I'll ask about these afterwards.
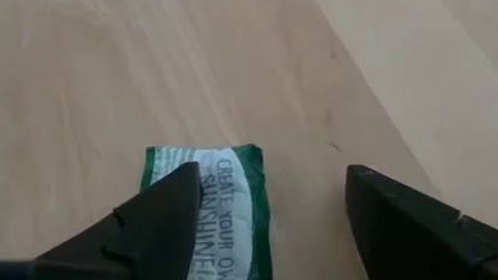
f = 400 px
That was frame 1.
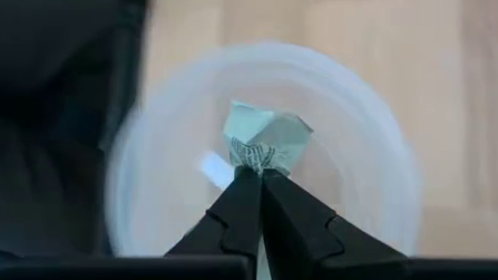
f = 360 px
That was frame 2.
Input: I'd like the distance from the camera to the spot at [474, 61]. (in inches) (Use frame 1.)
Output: 3.6 in
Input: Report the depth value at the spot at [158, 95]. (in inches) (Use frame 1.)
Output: 3.1 in
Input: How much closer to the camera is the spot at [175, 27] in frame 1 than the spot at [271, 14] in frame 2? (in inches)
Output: 4.1 in
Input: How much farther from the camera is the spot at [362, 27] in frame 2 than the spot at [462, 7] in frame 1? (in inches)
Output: 3.1 in
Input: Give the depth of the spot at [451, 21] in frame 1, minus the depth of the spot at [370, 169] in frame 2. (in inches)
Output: -2.8 in
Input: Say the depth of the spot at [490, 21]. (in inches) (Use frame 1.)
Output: 3.8 in
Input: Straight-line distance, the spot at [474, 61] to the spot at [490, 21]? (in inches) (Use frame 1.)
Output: 0.5 in
